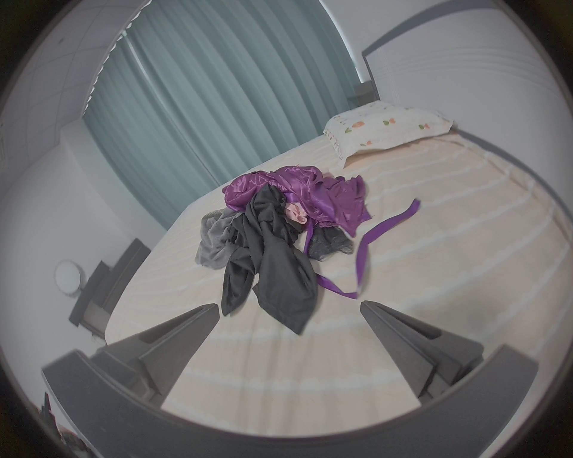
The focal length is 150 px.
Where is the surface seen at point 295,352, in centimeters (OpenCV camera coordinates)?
(1.3, 16.7, 17.6)

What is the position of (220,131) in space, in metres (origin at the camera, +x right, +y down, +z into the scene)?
(-0.632, -0.944, 1.267)

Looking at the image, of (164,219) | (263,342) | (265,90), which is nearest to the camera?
(263,342)

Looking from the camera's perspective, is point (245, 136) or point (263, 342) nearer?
point (263, 342)

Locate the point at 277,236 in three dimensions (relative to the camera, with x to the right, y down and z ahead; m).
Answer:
(-0.016, 0.015, 0.307)

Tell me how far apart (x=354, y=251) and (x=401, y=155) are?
0.374m

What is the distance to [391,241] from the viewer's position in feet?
0.734

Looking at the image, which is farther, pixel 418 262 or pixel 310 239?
pixel 310 239

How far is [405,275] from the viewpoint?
0.581 ft

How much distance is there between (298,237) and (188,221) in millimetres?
973

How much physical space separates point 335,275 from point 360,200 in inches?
6.78

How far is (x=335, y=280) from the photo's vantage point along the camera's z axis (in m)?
0.228

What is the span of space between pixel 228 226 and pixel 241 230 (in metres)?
0.069

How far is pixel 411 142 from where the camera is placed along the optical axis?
0.398m

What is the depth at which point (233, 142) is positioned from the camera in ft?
4.401

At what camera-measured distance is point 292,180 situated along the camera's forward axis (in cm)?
34.3

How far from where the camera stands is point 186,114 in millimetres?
1136

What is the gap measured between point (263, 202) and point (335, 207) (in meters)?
0.157

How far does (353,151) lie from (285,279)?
0.451 meters

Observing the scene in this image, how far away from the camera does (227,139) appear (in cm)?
132.0

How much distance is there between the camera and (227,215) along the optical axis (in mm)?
383

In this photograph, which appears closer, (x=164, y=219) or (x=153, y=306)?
(x=153, y=306)

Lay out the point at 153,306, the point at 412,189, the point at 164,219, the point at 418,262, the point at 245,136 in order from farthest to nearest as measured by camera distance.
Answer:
the point at 164,219, the point at 245,136, the point at 153,306, the point at 412,189, the point at 418,262
